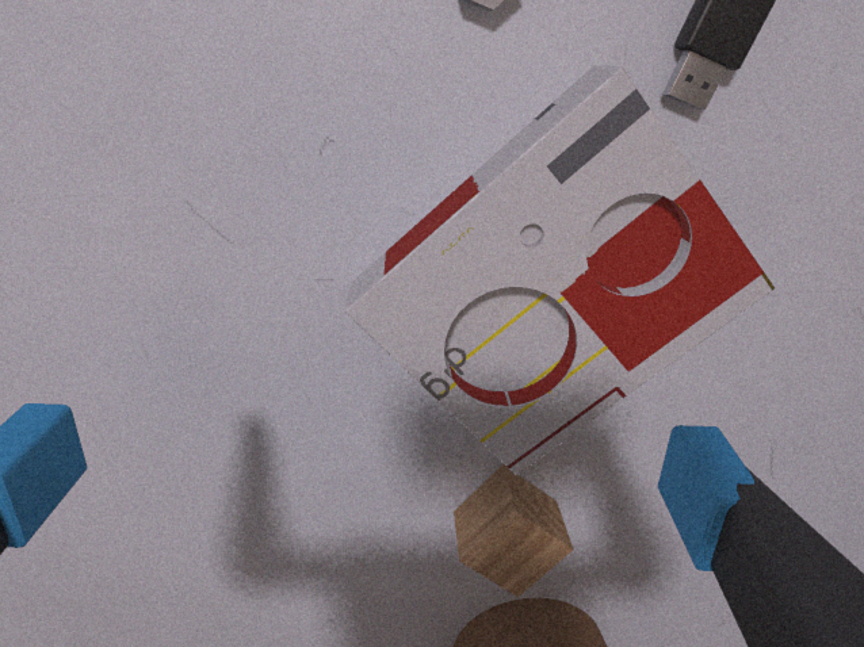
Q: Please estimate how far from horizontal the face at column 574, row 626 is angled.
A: 85 degrees
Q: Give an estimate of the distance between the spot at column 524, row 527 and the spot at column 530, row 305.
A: 7.4 centimetres
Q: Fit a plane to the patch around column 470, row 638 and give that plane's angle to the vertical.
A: 5 degrees
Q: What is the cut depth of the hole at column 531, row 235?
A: 0.3 centimetres
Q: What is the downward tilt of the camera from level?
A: 66 degrees
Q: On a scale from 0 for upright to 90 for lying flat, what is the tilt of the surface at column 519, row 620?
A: 5 degrees
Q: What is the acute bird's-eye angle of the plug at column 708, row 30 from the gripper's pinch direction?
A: 71 degrees
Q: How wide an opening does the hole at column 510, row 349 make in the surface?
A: 3.9 centimetres
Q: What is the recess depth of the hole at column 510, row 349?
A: 1.0 centimetres
